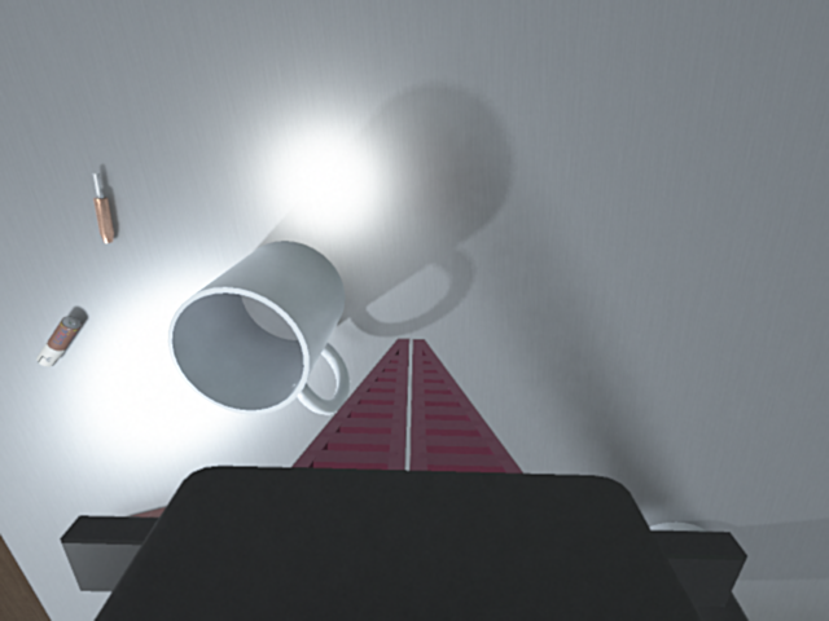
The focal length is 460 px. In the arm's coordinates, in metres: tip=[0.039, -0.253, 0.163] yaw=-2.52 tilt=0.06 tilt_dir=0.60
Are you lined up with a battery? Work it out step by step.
Battery: at (58, 340)
Where the gripper would land: (430, 228)
Error right in the picture ≈ -0.300 m
Error up in the picture ≈ -0.103 m
Picture right, in the arm's axes = (cos(yaw), sin(yaw)) = (cos(-2.52), sin(-2.52)) = (-0.813, -0.582)
Picture up, in the arm's axes = (-sin(yaw), cos(yaw)) = (0.582, -0.813)
Move = error right * picture right + error up * picture up = -0.300 * (-0.813, -0.582) + (-0.103) * (0.582, -0.813) = (0.184, 0.258) m
Target = tip + move = (0.039, -0.253) + (0.184, 0.258) = (0.223, 0.005) m
Length of the move = sqrt(0.184^2 + 0.258^2) = 0.317 m
Lined up (within 0.02 m)? 0.317 >= 0.02, so no
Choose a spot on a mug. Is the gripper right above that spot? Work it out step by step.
Mug: at (255, 339)
Where the gripper would land: (430, 228)
Error right in the picture ≈ -0.131 m
Error up in the picture ≈ -0.087 m
Picture right, in the arm's axes = (cos(yaw), sin(yaw)) = (cos(-2.52), sin(-2.52)) = (-0.813, -0.582)
Picture up, in the arm's axes = (-sin(yaw), cos(yaw)) = (0.582, -0.813)
Move = error right * picture right + error up * picture up = -0.131 * (-0.813, -0.582) + (-0.087) * (0.582, -0.813) = (0.056, 0.147) m
Target = tip + move = (0.039, -0.253) + (0.056, 0.147) = (0.095, -0.106) m
Length of the move = sqrt(0.056^2 + 0.147^2) = 0.157 m
Lined up (within 0.02 m)? 0.157 >= 0.02, so no
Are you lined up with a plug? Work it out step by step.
Plug: at (102, 211)
Where the gripper would land: (430, 228)
Error right in the picture ≈ -0.239 m
Error up in the picture ≈ 0.005 m
Picture right, in the arm's axes = (cos(yaw), sin(yaw)) = (cos(-2.52), sin(-2.52)) = (-0.813, -0.582)
Picture up, in the arm's axes = (-sin(yaw), cos(yaw)) = (0.582, -0.813)
Move = error right * picture right + error up * picture up = -0.239 * (-0.813, -0.582) + 0.005 * (0.582, -0.813) = (0.197, 0.135) m
Target = tip + move = (0.039, -0.253) + (0.197, 0.135) = (0.236, -0.118) m
Length of the move = sqrt(0.197^2 + 0.135^2) = 0.239 m
Lined up (within 0.02 m)? 0.239 >= 0.02, so no
